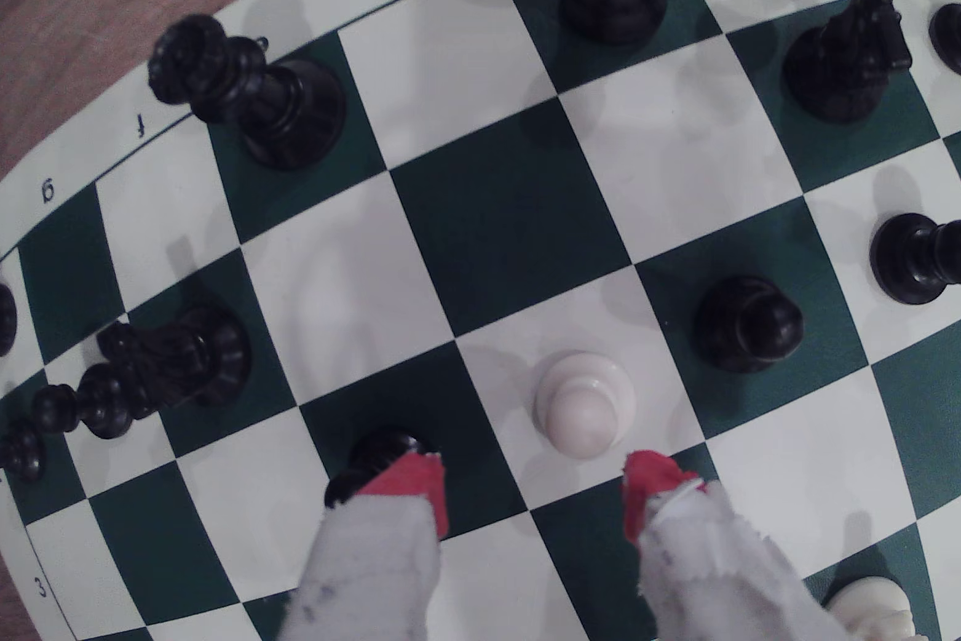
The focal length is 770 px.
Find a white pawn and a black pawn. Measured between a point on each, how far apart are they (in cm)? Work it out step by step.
White pawn: at (586, 402), depth ≈ 13.9 cm
Black pawn: at (930, 256), depth ≈ 12.1 cm
Difference in the image plane ≈ 6.7 cm
Depth difference = 13.9 - 12.1 = 1.8 cm
Straight-line distance = sqrt(difference in the image plane^2 + depth difference^2) = sqrt(6.7^2 + 1.8^2) = 6.9 cm
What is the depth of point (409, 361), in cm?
14.8
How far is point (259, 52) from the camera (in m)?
0.116
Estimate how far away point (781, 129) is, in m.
0.142
